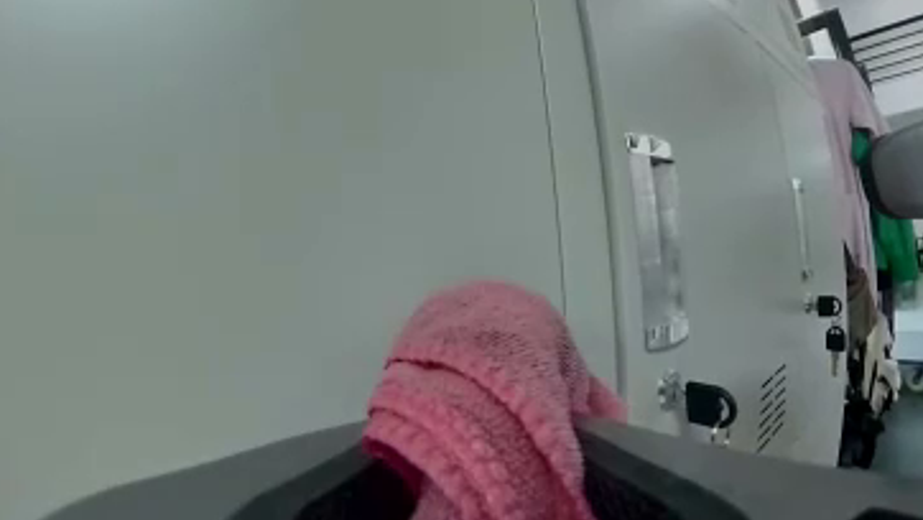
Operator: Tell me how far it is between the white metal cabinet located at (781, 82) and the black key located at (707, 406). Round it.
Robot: ~0.41 meters
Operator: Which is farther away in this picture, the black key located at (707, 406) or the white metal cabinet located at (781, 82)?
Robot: the white metal cabinet
